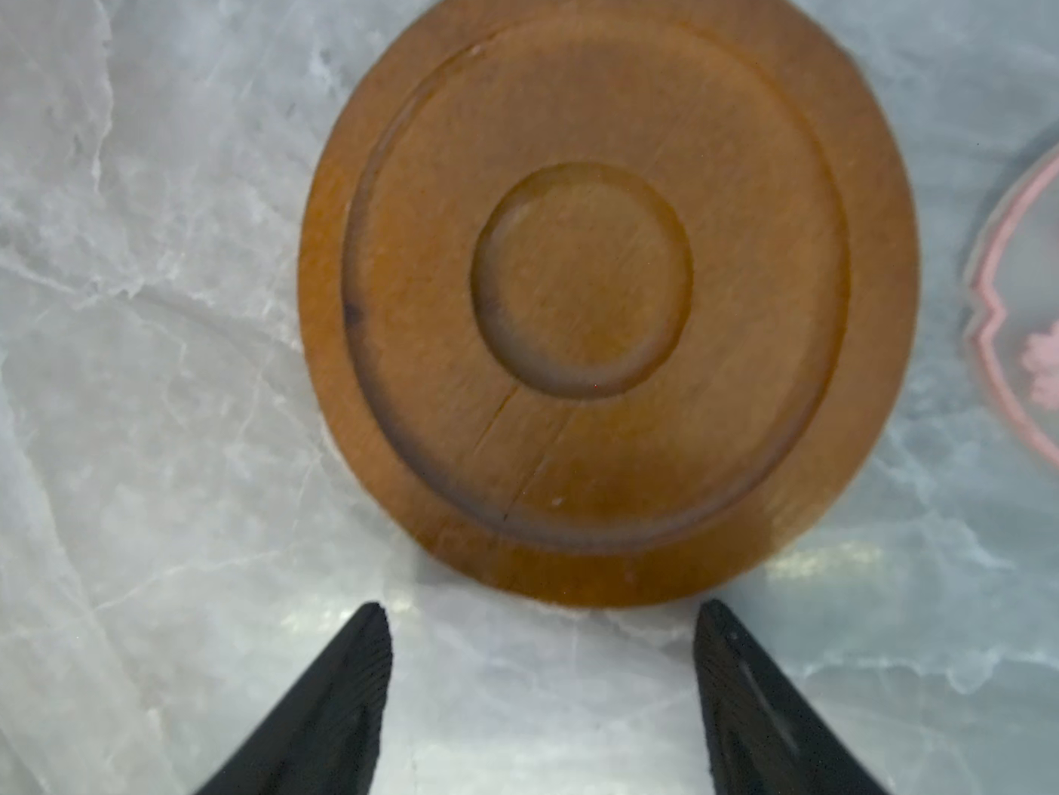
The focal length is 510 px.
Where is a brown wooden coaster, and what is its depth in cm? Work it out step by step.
Position in the image: (607, 277)
Opposite edges: (299, 276), (917, 276)
Size in pixels = 917 - 299 = 618 px
True size ≈ 11.2 cm
Distance from the camera = focal length × true size / size in pixels = 510 × 11.2 / 618 = 9.2 cm
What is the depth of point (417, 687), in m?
0.105
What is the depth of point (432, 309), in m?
0.097
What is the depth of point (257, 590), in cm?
11.1
